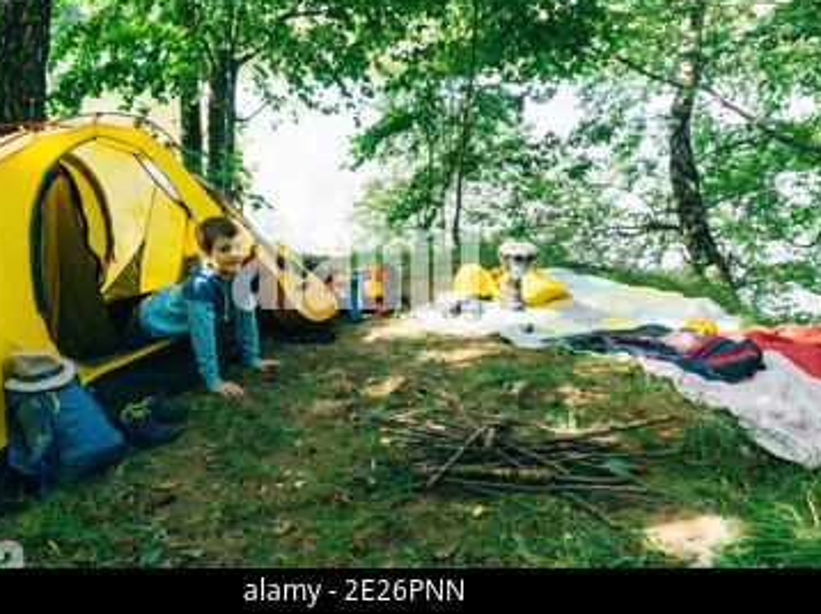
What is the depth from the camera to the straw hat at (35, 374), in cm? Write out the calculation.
Opposite edges: (4, 372), (76, 372)
True size across the line of sight ≈ 38.1 cm
Apparent size = 76 - 4 = 72 px
Focal length ≈ 650 px
Distance from the camera = focal length × true size / apparent size = 650 × 38.1 / 72 = 344.0 cm
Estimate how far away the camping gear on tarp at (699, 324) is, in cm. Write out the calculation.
Opposite edges: (682, 322), (718, 328)
True size across the line of sight ≈ 27.6 cm
Apparent size = √((718 - 682)² + (328 - 322)²) = 36 px
Distance from the camera = focal length × true size / apparent size = 650 × 27.6 / 36 = 498.3 cm
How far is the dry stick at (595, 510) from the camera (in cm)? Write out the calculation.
Opposite edges: (564, 492), (620, 528)
True size across the line of sight ≈ 29.3 cm
Apparent size = √((620 - 564)² + (528 - 492)²) = 67 px
Distance from the camera = focal length × true size / apparent size = 650 × 29.3 / 67 = 284.3 cm
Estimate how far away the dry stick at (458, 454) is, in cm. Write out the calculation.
Opposite edges: (485, 426), (427, 485)
True size across the line of sight ≈ 40.7 cm
Apparent size = √((485 - 427)² + (485 - 426)²) = 83 px
Distance from the camera = focal length × true size / apparent size = 650 × 40.7 / 83 = 318.7 cm
